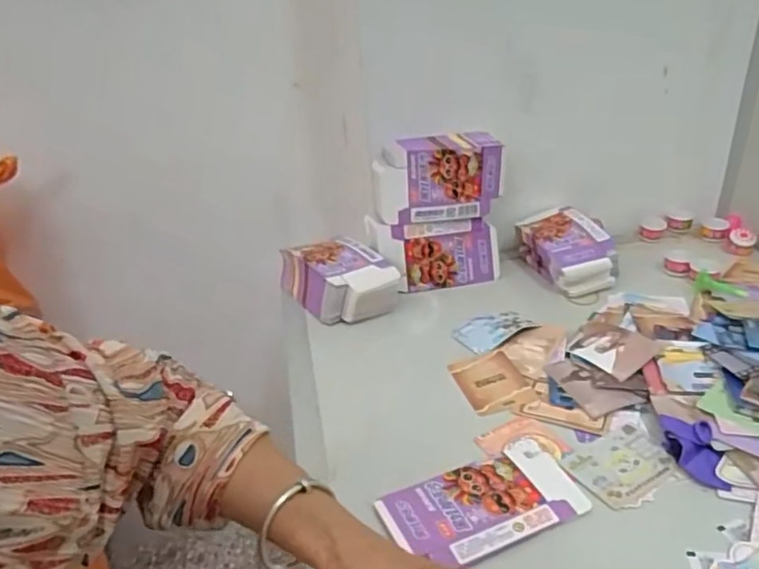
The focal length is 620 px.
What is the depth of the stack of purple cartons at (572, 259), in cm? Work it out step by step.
Edge pixels: (518, 252), (615, 252)
Real size ≈ 12.4 cm
Size in the image = 615 - 518 = 97 px
Distance from the camera = focal length * real size / size in the image = 620 * 12.4 / 97 = 79.3 cm
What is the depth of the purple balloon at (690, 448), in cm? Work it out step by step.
Edge pixels: (659, 415), (730, 491)
Real size ≈ 8.4 cm
Size in the image = sqrt((730 - 659)^2 + (491 - 415)^2) = 104 px
Distance from the camera = focal length * real size / size in the image = 620 * 8.4 / 104 = 50.1 cm
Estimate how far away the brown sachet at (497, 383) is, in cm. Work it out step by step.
Edge pixels: (462, 395), (519, 369)
Real size ≈ 6.1 cm
Size in the image = sqrt((519 - 462)^2 + (395 - 369)^2) = 63 px
Distance from the camera = focal length * real size / size in the image = 620 * 6.1 / 63 = 60.0 cm
